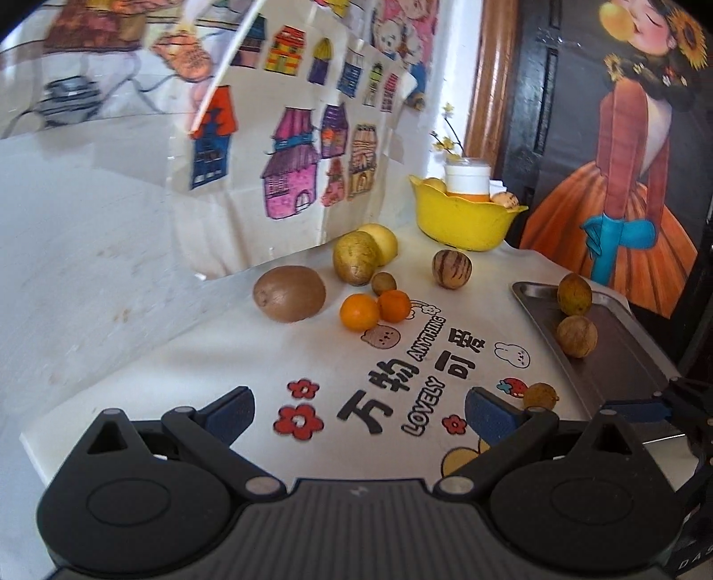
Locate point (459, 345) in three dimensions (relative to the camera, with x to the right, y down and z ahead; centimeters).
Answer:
(9.4, 3.4, 29.8)

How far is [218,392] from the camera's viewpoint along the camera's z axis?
202mm

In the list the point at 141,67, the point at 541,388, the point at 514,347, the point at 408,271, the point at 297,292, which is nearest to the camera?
the point at 141,67

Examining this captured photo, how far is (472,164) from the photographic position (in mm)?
486

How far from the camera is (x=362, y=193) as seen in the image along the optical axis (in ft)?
1.41

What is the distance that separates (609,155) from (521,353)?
0.75 metres

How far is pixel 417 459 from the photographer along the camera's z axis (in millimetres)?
182

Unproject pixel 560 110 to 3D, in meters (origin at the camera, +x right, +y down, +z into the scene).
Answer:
(0.523, -0.515, 0.626)

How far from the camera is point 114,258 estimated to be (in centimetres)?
17.4

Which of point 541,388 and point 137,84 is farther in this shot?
point 541,388

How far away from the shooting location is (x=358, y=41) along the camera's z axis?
0.935ft

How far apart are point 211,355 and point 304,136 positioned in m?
0.22

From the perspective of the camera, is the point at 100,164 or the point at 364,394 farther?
the point at 364,394

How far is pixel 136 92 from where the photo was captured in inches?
5.38

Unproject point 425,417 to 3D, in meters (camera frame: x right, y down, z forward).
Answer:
(0.045, 0.074, 0.214)

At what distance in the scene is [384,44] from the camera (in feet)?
1.12

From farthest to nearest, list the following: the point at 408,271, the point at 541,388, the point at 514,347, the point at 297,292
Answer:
the point at 408,271, the point at 514,347, the point at 297,292, the point at 541,388

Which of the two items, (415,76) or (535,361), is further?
(415,76)

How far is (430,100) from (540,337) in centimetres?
48.5

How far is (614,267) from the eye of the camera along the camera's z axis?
2.402 ft

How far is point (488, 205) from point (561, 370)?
0.939 feet

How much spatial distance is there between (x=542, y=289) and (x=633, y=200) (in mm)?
588

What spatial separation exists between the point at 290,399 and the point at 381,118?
0.39m
